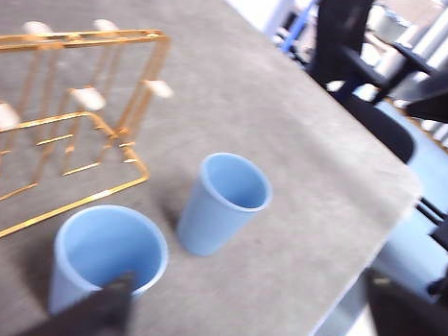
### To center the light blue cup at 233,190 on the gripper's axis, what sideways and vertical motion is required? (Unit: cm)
left: 1.8 cm, down: 9.4 cm

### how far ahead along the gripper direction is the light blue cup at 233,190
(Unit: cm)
34.7 cm

